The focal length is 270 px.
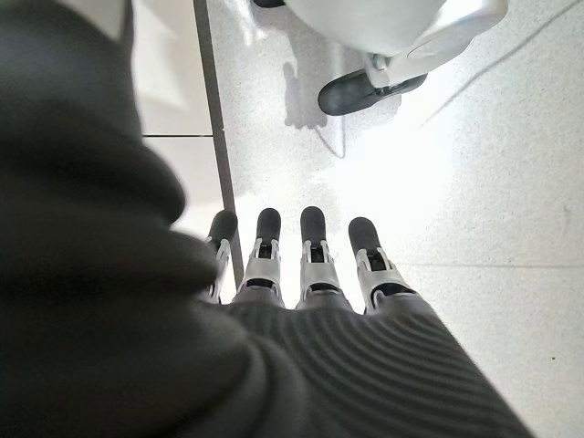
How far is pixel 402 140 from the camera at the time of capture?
1.558ft

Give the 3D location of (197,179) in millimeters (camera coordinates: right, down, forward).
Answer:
(-111, -65, 425)

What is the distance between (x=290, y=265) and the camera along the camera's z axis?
1.803 feet

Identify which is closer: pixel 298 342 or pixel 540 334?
pixel 298 342

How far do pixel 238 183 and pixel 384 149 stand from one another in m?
0.276

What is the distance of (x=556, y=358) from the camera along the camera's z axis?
48.9 centimetres

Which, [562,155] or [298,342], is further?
[562,155]

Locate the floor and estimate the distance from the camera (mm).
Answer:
[475,164], 456 mm

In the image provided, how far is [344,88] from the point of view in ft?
1.478

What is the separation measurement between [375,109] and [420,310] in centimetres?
47.5

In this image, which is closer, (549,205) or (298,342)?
(298,342)

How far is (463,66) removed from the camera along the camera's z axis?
0.424 meters

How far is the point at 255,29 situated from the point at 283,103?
0.437ft

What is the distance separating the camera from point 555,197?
17.18 inches

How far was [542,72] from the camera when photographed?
397mm

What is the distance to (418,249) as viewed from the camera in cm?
51.5

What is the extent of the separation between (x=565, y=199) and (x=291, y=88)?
49.2 cm

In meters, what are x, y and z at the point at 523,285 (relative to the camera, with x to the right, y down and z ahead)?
(0.457, 0.116, 0.482)
